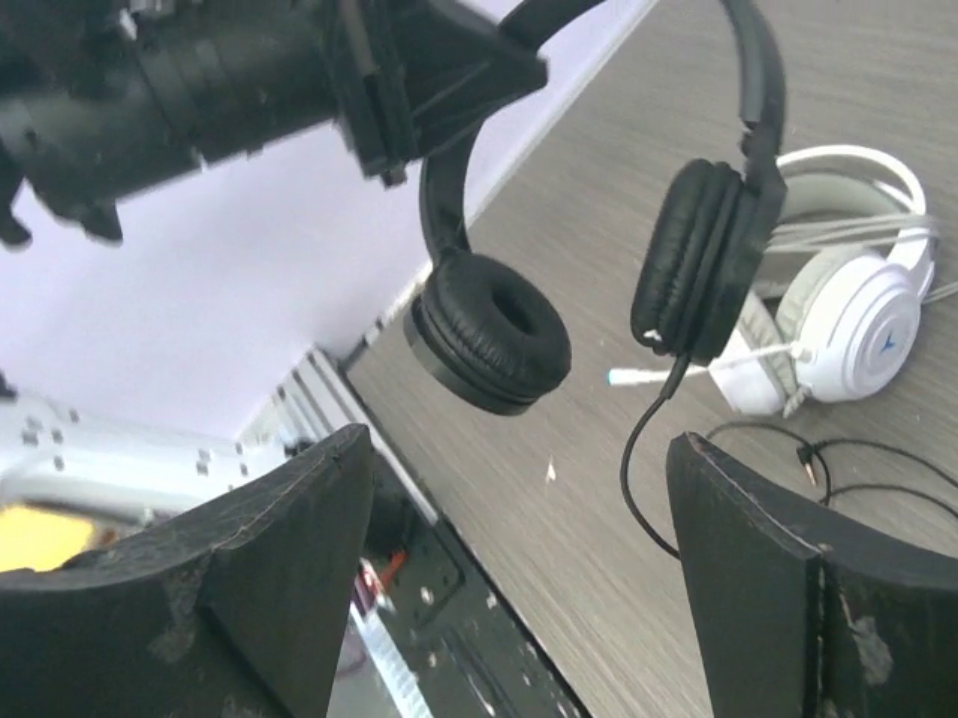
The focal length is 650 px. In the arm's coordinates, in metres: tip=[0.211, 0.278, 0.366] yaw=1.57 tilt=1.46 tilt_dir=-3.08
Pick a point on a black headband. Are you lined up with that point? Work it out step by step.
Black headband: at (761, 75)
Going straight down, the gripper lands at: (817, 653)
Offset right in the image ≈ 0.072 m (measured in the arm's xy plane; from this camera angle, the point appears left of the landing spot)
Offset up in the image ≈ 0.133 m
Image right, in the arm's axes = (cos(yaw), sin(yaw)) = (cos(1.57), sin(1.57)) = (0.001, 1.000)
Image up, in the arm's axes = (-sin(yaw), cos(yaw)) = (-1.000, 0.001)
Move = offset right × image right + offset up × image up = 0.072 × (0.001, 1.000) + 0.133 × (-1.000, 0.001) = (-0.133, 0.072) m
Target = tip + move = (0.211, 0.278) + (-0.133, 0.072) = (0.078, 0.350) m
Distance to move = √((-0.133)² + 0.072²) = 0.151 m
Lined up (within 0.02 m)? 0.151 ≥ 0.02, so no
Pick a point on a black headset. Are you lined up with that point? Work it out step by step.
Black headset: at (484, 328)
Going straight down, the gripper lands at: (817, 653)
Offset right in the image ≈ -0.046 m
Offset up in the image ≈ 0.081 m
Image right, in the arm's axes = (cos(yaw), sin(yaw)) = (cos(1.57), sin(1.57)) = (0.001, 1.000)
Image up, in the arm's axes = (-sin(yaw), cos(yaw)) = (-1.000, 0.001)
Move = offset right × image right + offset up × image up = -0.046 × (0.001, 1.000) + 0.081 × (-1.000, 0.001) = (-0.081, -0.046) m
Target = tip + move = (0.211, 0.278) + (-0.081, -0.046) = (0.130, 0.232) m
Distance to move = √((-0.081)² + (-0.046)²) = 0.093 m
Lined up (within 0.02 m)? 0.093 ≥ 0.02, so no
